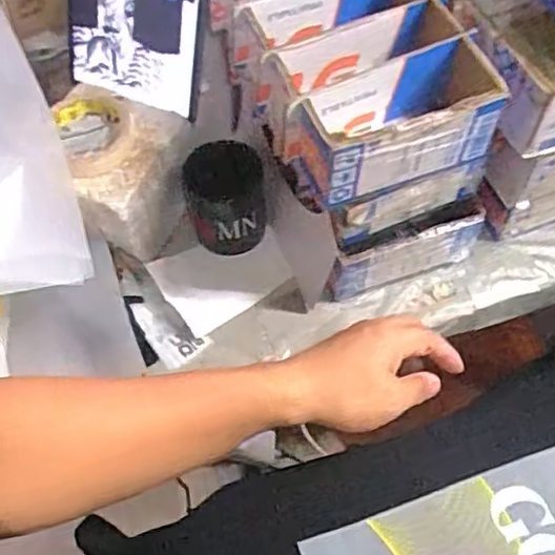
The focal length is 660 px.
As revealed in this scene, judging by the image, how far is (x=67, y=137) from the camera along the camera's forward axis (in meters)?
0.66

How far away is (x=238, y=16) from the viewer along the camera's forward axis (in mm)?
575

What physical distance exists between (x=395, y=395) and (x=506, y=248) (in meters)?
0.34

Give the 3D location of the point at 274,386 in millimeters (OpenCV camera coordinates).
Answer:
(-2, 70, 422)

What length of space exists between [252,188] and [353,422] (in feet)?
1.04

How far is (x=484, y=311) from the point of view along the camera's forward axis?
69.4 cm

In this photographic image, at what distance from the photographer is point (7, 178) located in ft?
1.91

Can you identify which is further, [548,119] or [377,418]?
[548,119]

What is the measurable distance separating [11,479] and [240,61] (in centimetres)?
42.3

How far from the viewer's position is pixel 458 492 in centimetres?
45.1

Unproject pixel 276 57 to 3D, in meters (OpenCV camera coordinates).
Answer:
(0.000, -0.180, 0.539)

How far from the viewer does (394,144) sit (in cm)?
50.0

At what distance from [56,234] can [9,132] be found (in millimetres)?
101

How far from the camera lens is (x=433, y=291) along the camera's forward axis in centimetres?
69.0

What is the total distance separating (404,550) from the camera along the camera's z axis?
1.417ft

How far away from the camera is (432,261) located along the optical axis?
2.267 feet

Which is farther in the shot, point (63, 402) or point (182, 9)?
point (182, 9)

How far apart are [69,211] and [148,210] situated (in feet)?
0.35

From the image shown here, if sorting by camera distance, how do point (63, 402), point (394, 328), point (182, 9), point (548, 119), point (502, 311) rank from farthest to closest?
point (502, 311) > point (182, 9) > point (548, 119) > point (394, 328) > point (63, 402)

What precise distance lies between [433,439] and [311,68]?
325 mm

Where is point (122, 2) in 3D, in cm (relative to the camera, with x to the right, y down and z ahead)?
(-15.7, -27.9, 66.9)

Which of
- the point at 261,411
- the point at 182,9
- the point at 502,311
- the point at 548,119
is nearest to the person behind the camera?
the point at 261,411

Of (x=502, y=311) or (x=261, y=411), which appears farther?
(x=502, y=311)
